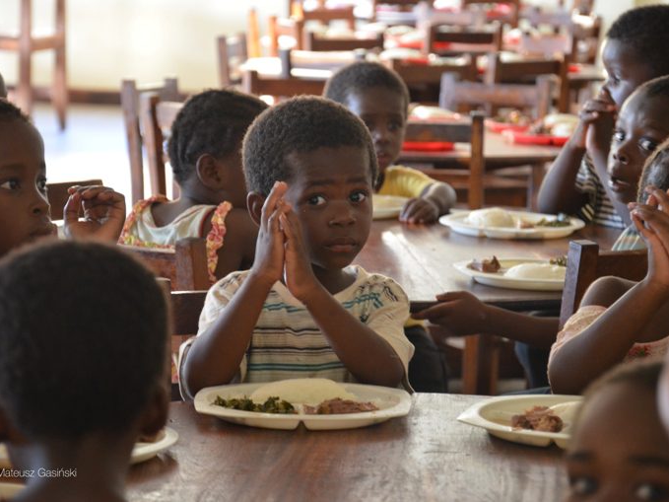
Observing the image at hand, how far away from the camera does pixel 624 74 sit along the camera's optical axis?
3353 millimetres

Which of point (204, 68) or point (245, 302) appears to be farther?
point (204, 68)

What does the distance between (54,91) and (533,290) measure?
333 inches

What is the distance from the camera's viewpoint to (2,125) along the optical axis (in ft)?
6.99

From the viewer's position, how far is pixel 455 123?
4.15 meters

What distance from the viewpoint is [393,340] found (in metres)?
2.02

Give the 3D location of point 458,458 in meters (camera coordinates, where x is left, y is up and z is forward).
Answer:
(-0.15, -0.25, 1.53)

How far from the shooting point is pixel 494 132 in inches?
201

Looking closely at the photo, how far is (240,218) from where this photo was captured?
273 centimetres

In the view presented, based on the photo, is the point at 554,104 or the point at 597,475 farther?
the point at 554,104

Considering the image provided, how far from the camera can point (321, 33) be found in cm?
901

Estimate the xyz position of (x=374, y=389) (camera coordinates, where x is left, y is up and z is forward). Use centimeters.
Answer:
(-6, -20, 181)

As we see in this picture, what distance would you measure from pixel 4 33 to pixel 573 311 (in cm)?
817

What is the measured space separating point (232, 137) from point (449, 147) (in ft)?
5.76

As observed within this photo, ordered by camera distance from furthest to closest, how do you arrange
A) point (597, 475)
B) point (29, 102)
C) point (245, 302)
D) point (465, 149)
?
point (29, 102), point (465, 149), point (245, 302), point (597, 475)

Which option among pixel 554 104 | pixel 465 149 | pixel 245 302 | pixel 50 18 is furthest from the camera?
pixel 50 18

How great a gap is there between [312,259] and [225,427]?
50 cm

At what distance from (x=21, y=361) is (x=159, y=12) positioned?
1136 cm

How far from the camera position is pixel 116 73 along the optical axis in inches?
480

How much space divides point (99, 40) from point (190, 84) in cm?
98

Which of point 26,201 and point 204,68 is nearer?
point 26,201

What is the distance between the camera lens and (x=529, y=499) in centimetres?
140

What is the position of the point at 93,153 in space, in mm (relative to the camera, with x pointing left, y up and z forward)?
(1772, 716, 9125)
